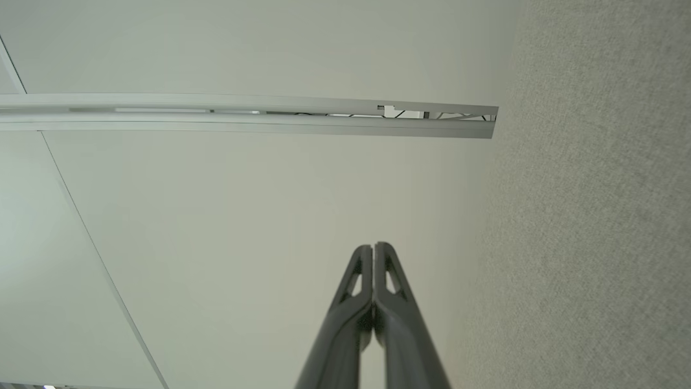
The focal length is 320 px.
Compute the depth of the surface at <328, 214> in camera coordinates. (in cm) 78.5
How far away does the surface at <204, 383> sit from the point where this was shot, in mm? 1103
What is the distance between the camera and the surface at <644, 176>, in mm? 149
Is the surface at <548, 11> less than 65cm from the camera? Yes
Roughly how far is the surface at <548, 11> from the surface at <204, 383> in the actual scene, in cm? 135.2
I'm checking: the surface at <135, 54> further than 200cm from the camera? No
